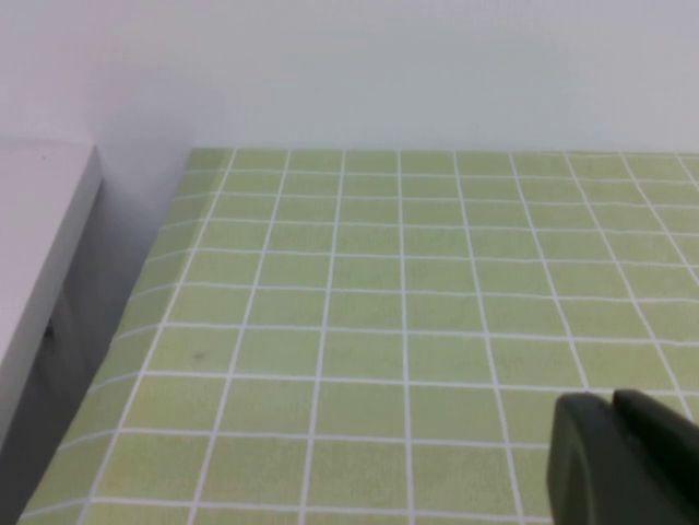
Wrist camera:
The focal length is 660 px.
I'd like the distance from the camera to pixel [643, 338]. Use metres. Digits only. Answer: 0.412
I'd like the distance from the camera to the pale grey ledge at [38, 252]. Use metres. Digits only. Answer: 0.510
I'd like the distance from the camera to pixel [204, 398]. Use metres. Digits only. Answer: 0.364
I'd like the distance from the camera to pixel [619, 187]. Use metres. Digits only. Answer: 0.564
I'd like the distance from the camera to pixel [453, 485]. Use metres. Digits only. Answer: 0.321
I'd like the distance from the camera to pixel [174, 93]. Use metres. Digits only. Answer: 0.592
